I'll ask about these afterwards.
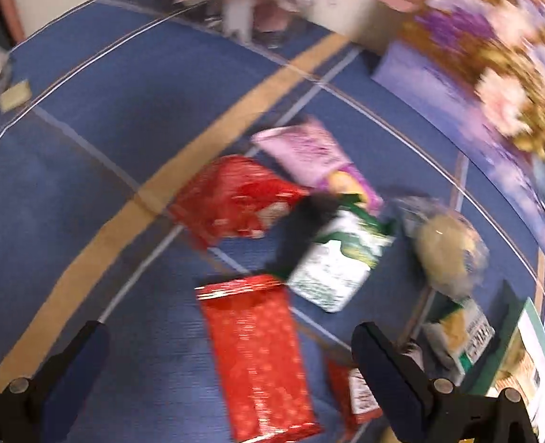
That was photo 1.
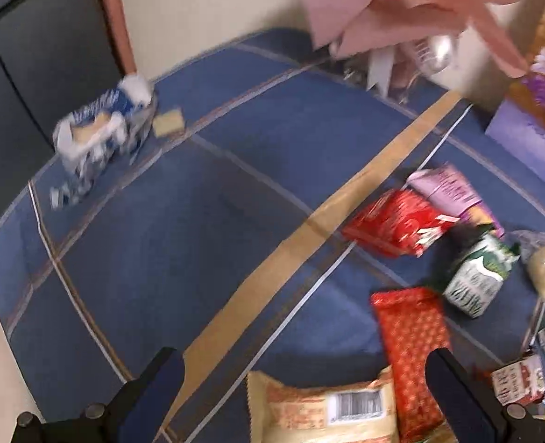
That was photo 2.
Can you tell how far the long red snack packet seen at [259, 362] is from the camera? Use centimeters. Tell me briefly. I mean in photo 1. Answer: I'd say 16.8 cm.
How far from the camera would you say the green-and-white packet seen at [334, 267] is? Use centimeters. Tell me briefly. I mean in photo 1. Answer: About 17.8 cm from the camera.
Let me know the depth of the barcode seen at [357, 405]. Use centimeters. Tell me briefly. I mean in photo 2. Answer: Depth: 14.0 cm.
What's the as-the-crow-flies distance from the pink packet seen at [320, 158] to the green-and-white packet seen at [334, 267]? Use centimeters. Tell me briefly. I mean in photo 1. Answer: approx 8.0 cm
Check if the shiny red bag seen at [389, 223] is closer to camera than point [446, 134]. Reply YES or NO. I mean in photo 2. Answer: YES
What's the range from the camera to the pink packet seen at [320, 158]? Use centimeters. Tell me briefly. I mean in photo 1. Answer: 20.8 cm, roughly.
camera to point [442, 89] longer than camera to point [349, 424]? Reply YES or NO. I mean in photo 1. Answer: YES
